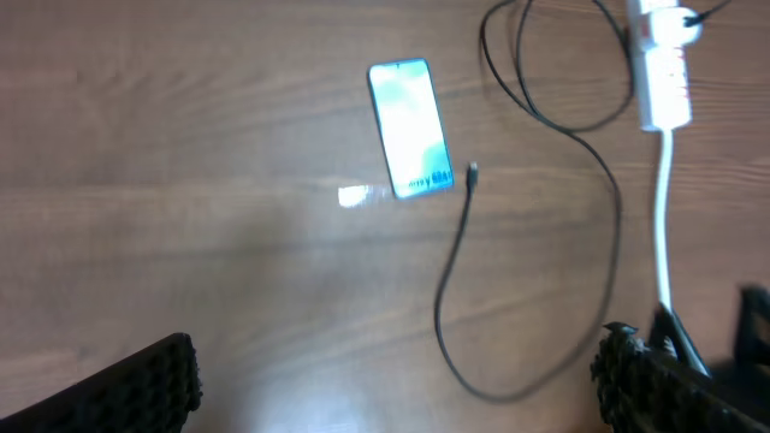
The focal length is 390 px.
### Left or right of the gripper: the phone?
right

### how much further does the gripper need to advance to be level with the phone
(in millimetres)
386 millimetres

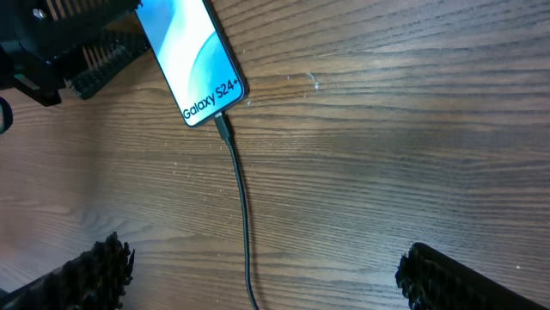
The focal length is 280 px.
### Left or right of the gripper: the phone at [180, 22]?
left

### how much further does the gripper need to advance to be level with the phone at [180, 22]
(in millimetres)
190 millimetres

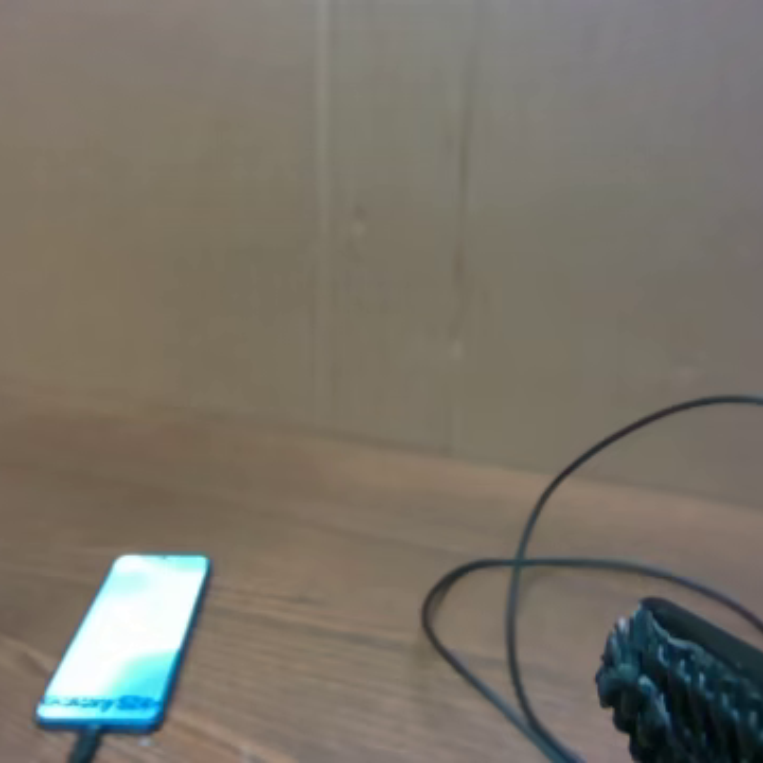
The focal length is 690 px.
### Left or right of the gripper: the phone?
left

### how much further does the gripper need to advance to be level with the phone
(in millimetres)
221 millimetres

